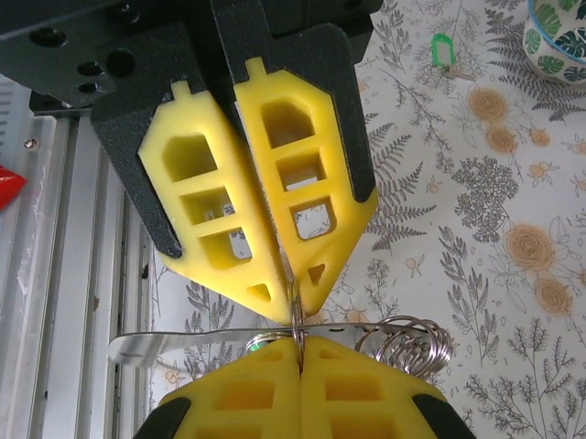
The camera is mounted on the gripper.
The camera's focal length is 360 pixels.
Turning the photo upside down by spinning it 180 degrees, on which side would the red packet at column 11, row 182 appear, left or right? -> Right
To get farther from the red packet at column 11, row 182, which way should the gripper slide sideways in the camera's view, left or right? -> Right
